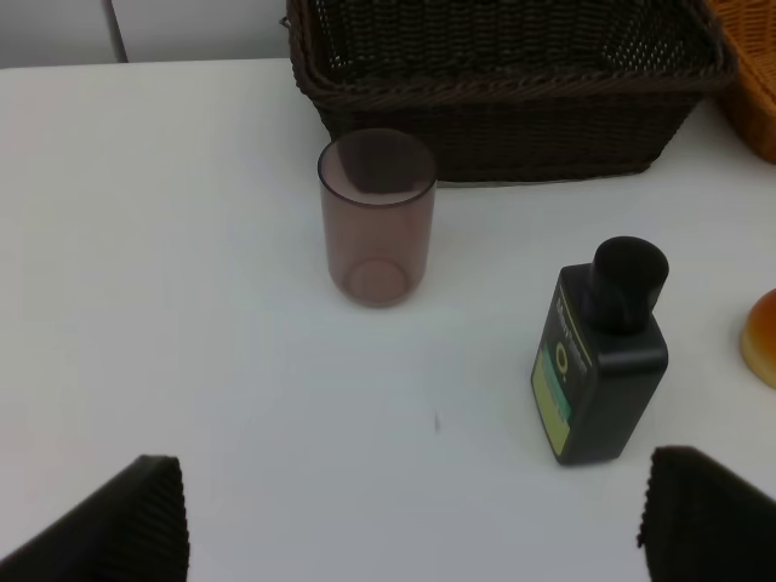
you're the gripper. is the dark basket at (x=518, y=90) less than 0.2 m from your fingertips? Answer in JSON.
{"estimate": false}
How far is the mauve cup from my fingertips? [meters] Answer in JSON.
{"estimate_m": 0.331}
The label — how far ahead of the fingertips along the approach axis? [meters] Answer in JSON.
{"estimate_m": 0.228}
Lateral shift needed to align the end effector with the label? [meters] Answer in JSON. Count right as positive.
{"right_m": 0.084}
